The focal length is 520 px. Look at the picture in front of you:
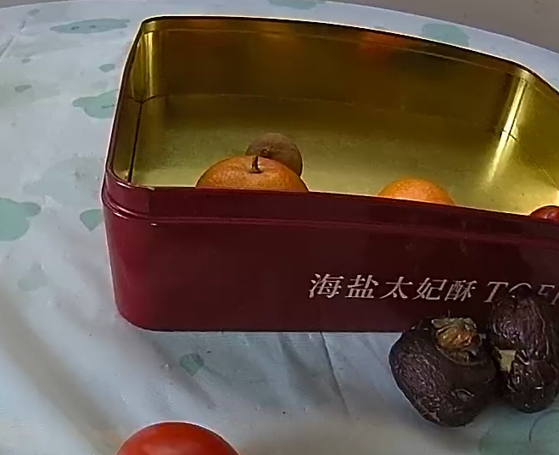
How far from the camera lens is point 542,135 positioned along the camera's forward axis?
0.292 metres

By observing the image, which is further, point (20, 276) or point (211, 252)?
point (20, 276)

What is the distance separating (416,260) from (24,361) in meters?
0.122

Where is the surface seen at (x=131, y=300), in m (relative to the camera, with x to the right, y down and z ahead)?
(-0.045, 0.022, 0.152)

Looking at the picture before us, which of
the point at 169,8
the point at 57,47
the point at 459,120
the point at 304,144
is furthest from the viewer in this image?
the point at 169,8

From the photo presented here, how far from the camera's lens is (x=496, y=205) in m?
0.251

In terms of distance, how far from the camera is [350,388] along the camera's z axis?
15.0 centimetres

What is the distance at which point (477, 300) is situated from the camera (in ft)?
0.547

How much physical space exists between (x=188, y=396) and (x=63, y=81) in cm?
24.9

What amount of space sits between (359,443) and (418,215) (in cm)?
6.5

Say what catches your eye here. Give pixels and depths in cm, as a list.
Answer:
- red toffee tin [377,281]: 15.5 cm

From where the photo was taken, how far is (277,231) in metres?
0.140

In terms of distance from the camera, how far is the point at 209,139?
25.6 centimetres

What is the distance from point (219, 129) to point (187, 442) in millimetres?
194

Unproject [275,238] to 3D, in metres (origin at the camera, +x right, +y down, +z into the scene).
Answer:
(-0.001, 0.003, 0.141)

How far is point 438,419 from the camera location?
0.137 m

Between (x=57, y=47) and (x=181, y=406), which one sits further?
(x=57, y=47)

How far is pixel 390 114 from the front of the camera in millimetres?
312
